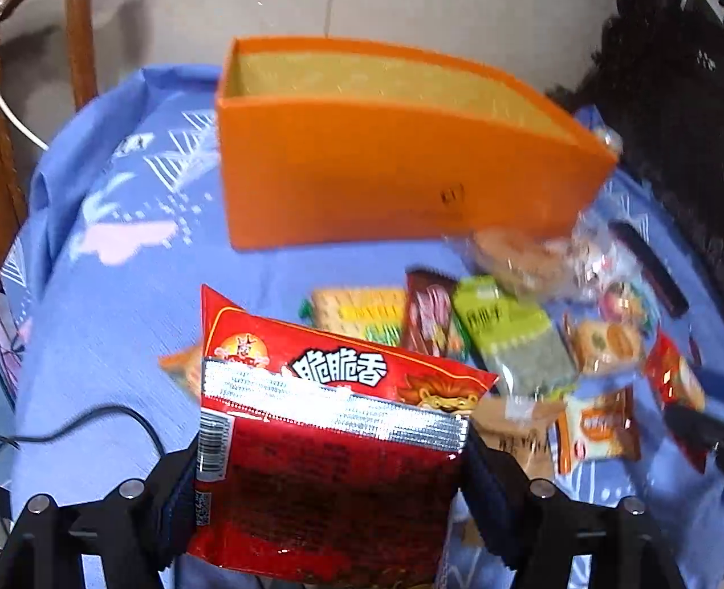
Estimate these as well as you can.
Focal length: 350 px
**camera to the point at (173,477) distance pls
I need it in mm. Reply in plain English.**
Along the camera's viewing axis, the point at (173,477) is 70 millimetres out.

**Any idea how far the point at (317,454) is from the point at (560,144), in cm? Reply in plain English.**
Straight-line distance, the point at (317,454) to the point at (560,144): 26.8 centimetres.

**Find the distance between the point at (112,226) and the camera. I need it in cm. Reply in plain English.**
The point at (112,226) sits 24.4 centimetres from the camera.

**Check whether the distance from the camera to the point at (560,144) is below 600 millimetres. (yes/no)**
Yes

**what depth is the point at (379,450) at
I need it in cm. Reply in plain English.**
From the lens, the point at (379,450) is about 8.9 centimetres away.

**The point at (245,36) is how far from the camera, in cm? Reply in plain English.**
Relative to the camera, the point at (245,36) sits at a depth of 40.5 centimetres.

